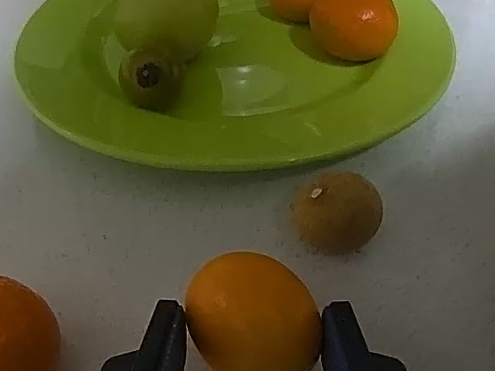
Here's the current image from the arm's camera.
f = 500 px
Input: relative to the green pear-like fruit seen at x=167, y=7, is the brownish round fruit seen at x=336, y=207 left or right in the picture?
Output: right
Input: vertically in the picture, does the green plate seen at x=265, y=102 go down or up to reach the green pear-like fruit seen at x=167, y=7?
Output: up
Input: To put the brownish round fruit seen at x=336, y=207 at the green plate seen at x=265, y=102, which way in the frame must it move? Answer with up or down.
Output: up
Input: right or left: where does the green plate seen at x=265, y=102 have to go to get to the green pear-like fruit seen at x=167, y=7?
Output: left
